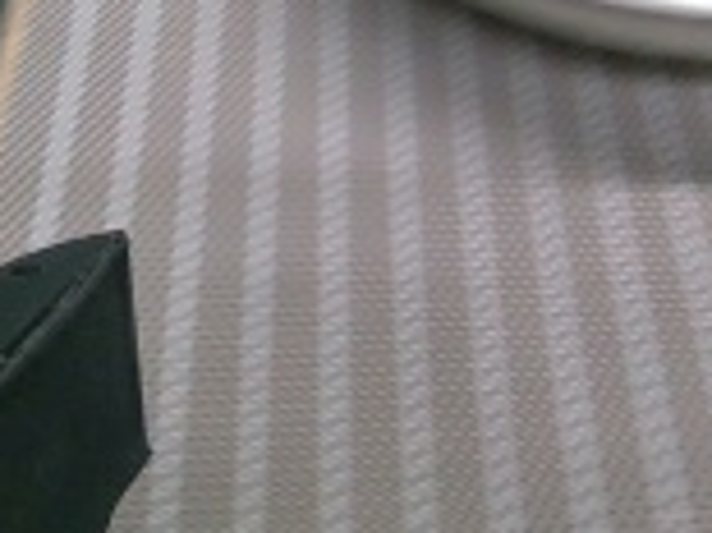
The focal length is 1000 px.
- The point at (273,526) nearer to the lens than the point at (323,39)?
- Yes
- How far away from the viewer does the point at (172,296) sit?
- 6.8 in
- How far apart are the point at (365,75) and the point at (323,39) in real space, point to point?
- 0.5 in
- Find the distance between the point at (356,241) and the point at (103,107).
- 2.3 in
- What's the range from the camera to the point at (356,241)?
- 7.0 in
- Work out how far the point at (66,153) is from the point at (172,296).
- 1.5 in
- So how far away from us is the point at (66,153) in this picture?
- 7.5 in
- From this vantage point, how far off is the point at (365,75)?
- 7.8 in
